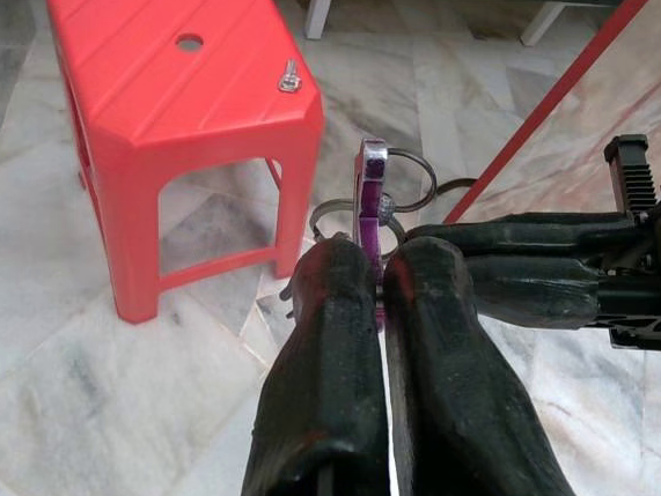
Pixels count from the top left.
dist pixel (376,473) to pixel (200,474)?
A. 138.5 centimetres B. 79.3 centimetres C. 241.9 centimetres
B
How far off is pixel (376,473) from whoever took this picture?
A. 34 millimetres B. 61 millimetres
B
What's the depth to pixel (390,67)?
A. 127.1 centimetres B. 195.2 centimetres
A
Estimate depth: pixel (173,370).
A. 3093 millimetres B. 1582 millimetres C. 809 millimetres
C
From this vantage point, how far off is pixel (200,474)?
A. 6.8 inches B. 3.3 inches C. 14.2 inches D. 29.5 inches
D
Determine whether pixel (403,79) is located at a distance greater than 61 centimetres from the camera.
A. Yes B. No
A
